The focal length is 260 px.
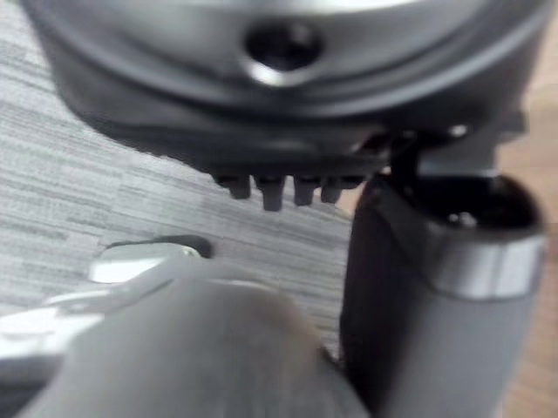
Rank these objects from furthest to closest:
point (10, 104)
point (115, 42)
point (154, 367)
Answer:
point (10, 104) > point (154, 367) > point (115, 42)

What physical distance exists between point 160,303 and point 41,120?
628 millimetres

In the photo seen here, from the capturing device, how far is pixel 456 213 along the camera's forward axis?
5.5cm

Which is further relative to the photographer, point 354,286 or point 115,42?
point 354,286

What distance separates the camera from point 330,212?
2.279ft

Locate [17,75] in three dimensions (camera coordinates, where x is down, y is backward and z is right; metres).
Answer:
(-0.280, -0.456, -0.502)

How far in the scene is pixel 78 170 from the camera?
19.32 inches

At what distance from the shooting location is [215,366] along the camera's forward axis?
62 millimetres

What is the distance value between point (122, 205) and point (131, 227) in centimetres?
4.6

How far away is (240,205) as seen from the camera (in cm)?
60.5

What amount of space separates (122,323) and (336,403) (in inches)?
2.08

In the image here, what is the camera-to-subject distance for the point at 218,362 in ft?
0.21

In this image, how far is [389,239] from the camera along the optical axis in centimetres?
5.3

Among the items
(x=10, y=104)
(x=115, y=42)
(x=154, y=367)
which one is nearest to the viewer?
(x=115, y=42)

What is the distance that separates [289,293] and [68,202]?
492mm

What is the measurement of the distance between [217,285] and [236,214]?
53.8cm

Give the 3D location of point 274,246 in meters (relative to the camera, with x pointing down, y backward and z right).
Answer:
(0.051, -0.631, -0.040)

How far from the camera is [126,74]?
0.04m

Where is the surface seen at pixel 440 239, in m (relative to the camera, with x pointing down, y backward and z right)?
(0.002, -0.043, 0.025)

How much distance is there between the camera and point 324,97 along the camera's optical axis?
0.05m

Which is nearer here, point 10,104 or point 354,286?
point 354,286

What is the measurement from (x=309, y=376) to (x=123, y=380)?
0.138 ft
